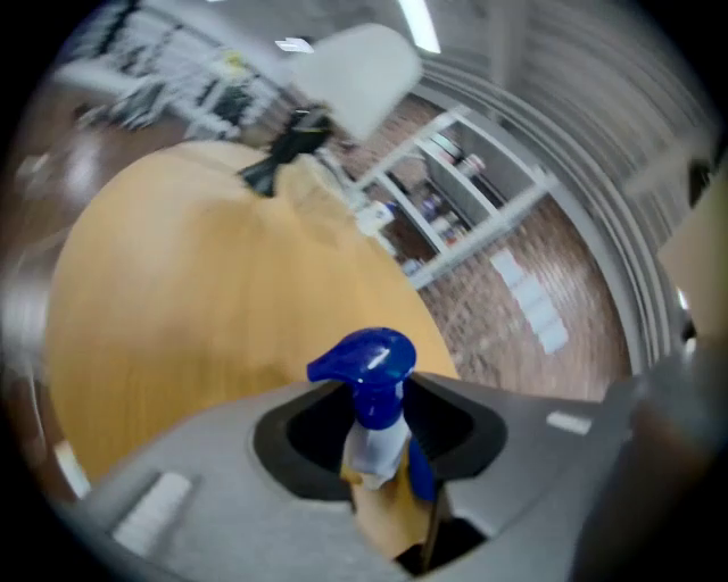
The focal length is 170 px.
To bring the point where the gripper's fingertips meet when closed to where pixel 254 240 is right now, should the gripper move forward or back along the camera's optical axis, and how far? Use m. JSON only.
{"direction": "forward", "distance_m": 0.098}

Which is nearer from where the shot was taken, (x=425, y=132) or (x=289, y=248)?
(x=289, y=248)

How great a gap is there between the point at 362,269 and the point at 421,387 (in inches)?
15.43

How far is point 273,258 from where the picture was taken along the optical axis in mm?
223

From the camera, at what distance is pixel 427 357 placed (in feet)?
1.398

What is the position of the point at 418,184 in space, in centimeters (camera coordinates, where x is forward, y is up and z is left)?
(166.1, 112.3, -49.2)

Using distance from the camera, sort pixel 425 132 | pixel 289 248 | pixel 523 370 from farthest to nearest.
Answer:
pixel 523 370 → pixel 425 132 → pixel 289 248

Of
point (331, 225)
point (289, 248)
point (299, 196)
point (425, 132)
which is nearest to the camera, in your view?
point (289, 248)

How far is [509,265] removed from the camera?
1.332m

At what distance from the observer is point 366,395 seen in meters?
0.095

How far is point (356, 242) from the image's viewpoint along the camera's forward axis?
22.08 inches

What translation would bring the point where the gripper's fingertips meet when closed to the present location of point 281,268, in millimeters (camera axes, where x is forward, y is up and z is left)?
(115, 81, 137)

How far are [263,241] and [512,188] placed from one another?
1.744 meters

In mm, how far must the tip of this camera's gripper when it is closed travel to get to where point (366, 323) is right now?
208

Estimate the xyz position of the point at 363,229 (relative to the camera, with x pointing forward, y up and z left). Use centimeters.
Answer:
(69.5, 24.8, 3.8)

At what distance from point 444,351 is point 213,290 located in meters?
0.644

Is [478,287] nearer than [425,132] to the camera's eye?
No

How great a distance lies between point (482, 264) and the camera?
4.693 ft

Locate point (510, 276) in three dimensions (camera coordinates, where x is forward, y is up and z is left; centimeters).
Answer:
(133.1, 10.5, -126.6)

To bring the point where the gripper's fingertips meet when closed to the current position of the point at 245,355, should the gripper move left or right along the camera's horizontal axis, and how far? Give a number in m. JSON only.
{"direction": "left", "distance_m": 0.121}

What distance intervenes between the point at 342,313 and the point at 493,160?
5.481 ft

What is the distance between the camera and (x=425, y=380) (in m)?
0.089

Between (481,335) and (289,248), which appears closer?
(289,248)

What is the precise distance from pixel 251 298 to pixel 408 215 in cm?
178.4

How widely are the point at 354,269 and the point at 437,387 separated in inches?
14.23

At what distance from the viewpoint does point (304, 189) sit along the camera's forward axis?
0.354 metres

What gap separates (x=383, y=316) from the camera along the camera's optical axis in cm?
38.8
